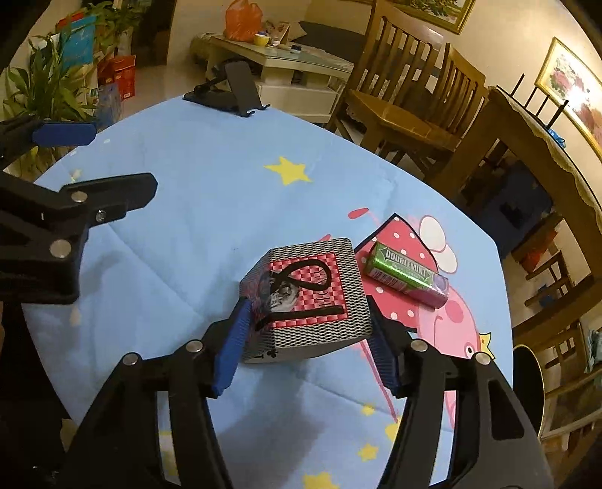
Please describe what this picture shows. The picture shows black gripper jaws around a patterned box beside a green pack on a surface covered with a blue cartoon-printed cloth, with wooden furniture, plants and framed pictures in the surrounding room.
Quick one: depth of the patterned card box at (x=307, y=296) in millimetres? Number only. 104
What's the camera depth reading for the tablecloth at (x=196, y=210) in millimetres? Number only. 176
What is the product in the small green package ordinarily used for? It is chewing gum, which is ordinarily chewed for its flavour and to freshen the breath.
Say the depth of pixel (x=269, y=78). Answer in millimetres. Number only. 1020
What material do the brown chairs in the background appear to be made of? The brown chairs appear to be made of wood.
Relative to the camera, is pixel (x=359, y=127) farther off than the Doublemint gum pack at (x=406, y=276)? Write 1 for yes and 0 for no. 1
